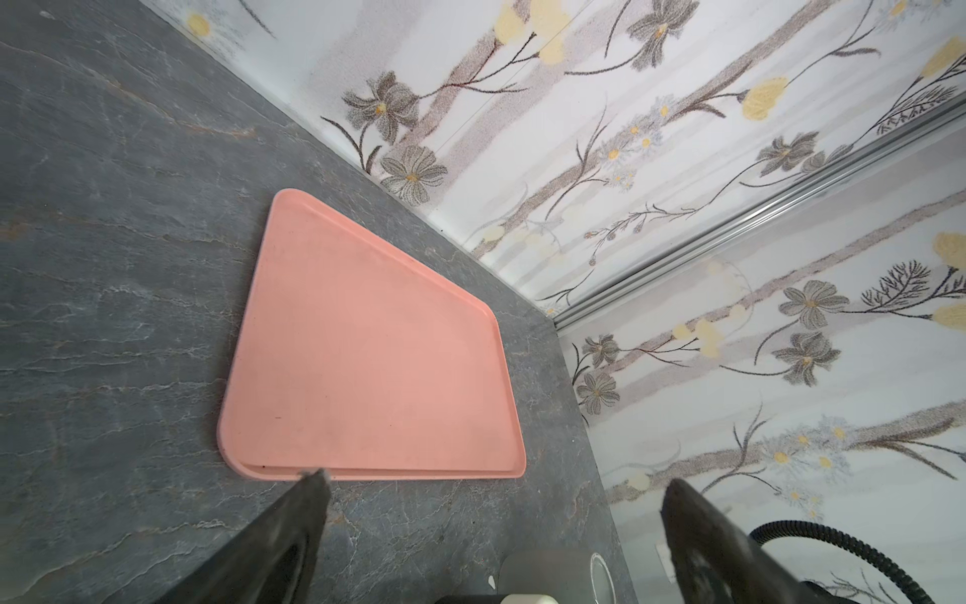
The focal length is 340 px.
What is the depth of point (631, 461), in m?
0.775
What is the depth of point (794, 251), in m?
0.735
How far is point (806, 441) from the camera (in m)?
0.620
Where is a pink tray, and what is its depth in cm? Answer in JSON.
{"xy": [370, 391], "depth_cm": 33.2}
